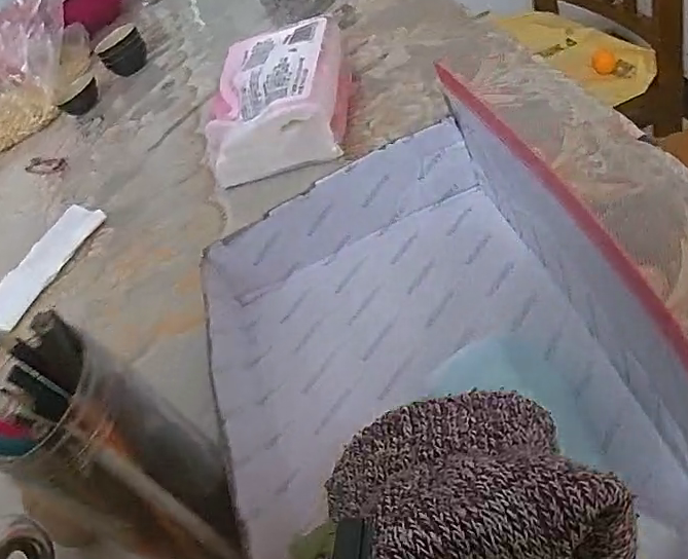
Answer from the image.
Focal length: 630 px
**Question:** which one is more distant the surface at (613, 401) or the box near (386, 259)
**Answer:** box near (386, 259)

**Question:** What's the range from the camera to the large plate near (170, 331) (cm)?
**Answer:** Not in the image

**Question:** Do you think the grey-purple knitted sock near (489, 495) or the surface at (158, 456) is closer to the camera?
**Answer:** grey-purple knitted sock near (489, 495)

